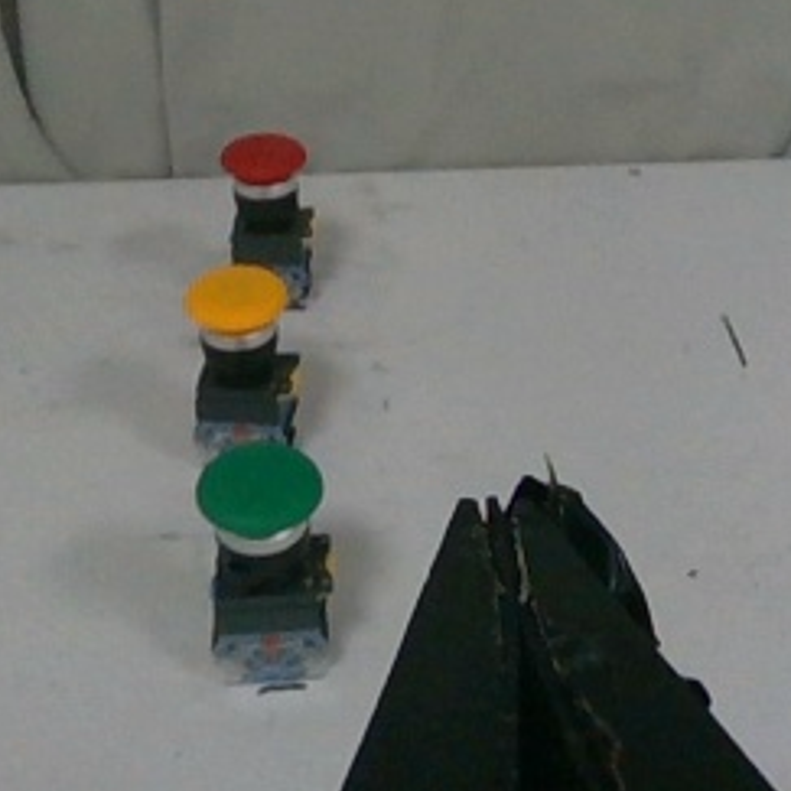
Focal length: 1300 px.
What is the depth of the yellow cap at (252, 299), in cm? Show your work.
Actual size ≈ 3.8 cm
Endpoints: (187, 299), (288, 299)
Size in pixels = 288 - 187 = 101 px
Depth = focal length * actual size / size in pixels = 1300 * 3.8 / 101 = 48.9 cm
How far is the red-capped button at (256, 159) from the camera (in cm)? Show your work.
Actual size ≈ 3.6 cm
Endpoints: (222, 159), (304, 159)
Size in pixels = 304 - 222 = 82 px
Depth = focal length * actual size / size in pixels = 1300 * 3.6 / 82 = 57.1 cm
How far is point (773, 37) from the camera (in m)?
0.655
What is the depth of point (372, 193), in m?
0.688
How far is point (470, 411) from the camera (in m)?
0.535
